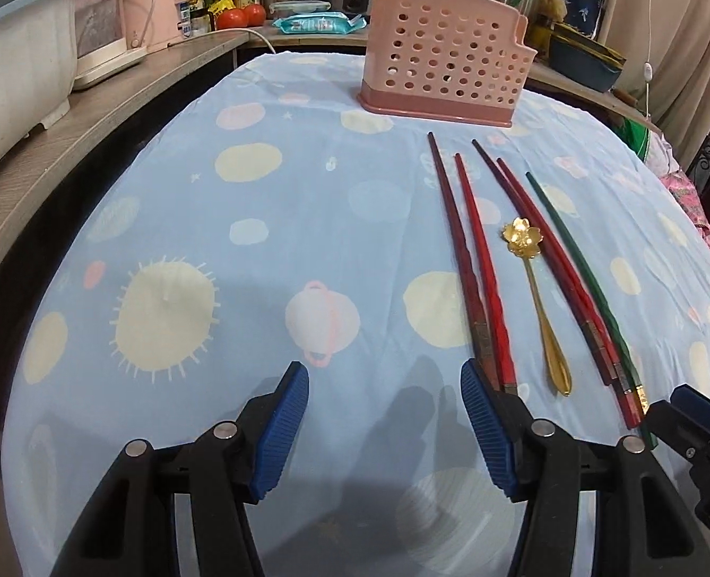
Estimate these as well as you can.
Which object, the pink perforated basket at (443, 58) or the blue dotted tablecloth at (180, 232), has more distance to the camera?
the pink perforated basket
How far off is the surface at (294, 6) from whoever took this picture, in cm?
about 56.7 centimeters
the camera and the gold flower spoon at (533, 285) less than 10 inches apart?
yes
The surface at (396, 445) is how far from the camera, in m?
about 0.119 meters
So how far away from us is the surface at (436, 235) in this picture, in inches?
about 7.5 inches
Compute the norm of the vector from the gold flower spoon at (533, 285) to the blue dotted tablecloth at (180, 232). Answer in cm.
about 21.6 centimeters
